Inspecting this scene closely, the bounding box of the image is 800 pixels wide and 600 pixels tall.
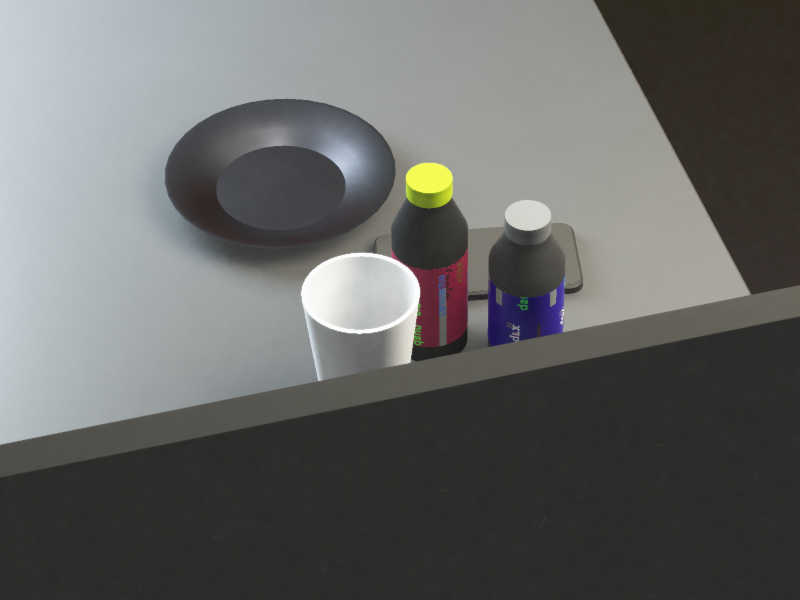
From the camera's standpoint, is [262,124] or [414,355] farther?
[262,124]

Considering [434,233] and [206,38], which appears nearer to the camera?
[434,233]

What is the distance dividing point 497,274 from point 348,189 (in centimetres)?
22.0

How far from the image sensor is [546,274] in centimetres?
190.5

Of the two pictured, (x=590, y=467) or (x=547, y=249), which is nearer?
(x=590, y=467)

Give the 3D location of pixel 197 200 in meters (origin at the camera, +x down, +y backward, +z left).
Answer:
(-0.071, -2.081, 0.143)

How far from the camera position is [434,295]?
193.1 centimetres

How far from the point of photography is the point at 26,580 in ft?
4.386

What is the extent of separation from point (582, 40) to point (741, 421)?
871mm

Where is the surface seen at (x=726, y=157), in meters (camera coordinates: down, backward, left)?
(-0.161, -3.322, -0.369)

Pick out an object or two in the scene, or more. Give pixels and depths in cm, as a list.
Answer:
- plate [280, 173]: 211.3 cm

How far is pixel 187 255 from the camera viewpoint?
205.5cm

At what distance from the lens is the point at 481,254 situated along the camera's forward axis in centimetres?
204.0

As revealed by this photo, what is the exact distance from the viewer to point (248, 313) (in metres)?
2.011

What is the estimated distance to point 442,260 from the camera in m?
1.911

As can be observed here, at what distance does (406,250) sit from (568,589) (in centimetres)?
50.4

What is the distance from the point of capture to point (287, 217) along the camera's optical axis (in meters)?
2.078

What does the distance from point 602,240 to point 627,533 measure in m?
0.653
